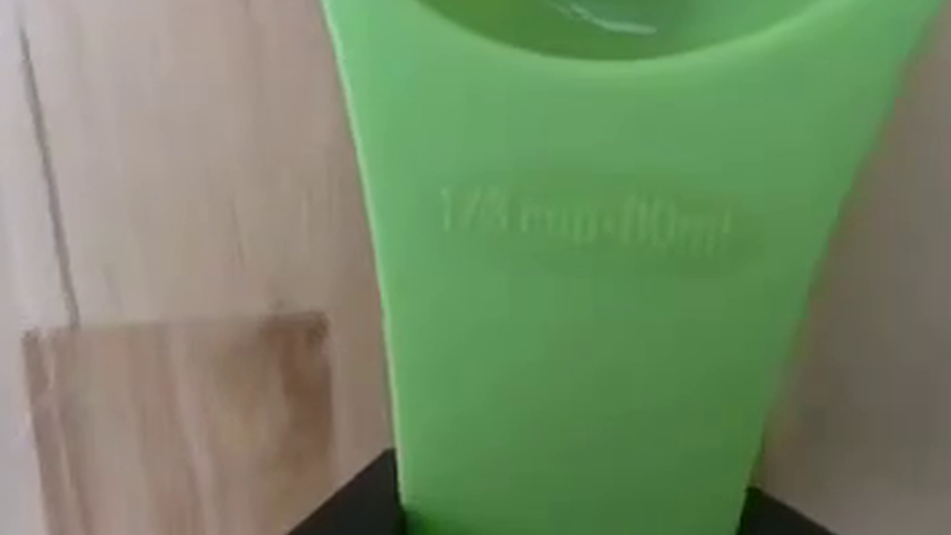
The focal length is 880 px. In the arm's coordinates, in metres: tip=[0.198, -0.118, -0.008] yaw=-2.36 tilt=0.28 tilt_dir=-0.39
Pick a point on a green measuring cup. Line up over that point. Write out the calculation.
Green measuring cup: pixel (603, 136)
Spot straight below the gripper: (548, 490)
Offset right in the picture ≈ 0.005 m
Offset up in the picture ≈ 0.037 m
Picture right, in the arm's axes = (cos(yaw), sin(yaw)) = (cos(-2.36), sin(-2.36)) = (-0.710, -0.704)
Picture up, in the arm's axes = (-sin(yaw), cos(yaw)) = (0.704, -0.710)
Move = offset right × picture right + offset up × picture up = 0.005 × (-0.710, -0.704) + 0.037 × (0.704, -0.710) = (0.022, -0.030) m
Goal = tip + move = (0.198, -0.118) + (0.022, -0.030) = (0.220, -0.148) m
Length of the move = √(0.022² + (-0.030)²) = 0.037 m
Lined up already (within 0.02 m)? 0.037 ≥ 0.02, so no
